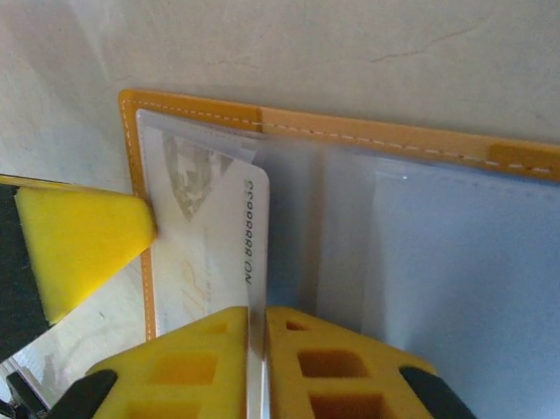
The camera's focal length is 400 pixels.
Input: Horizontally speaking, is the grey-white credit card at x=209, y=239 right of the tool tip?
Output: no
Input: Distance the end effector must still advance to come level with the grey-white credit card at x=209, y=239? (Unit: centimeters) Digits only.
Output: 2.0
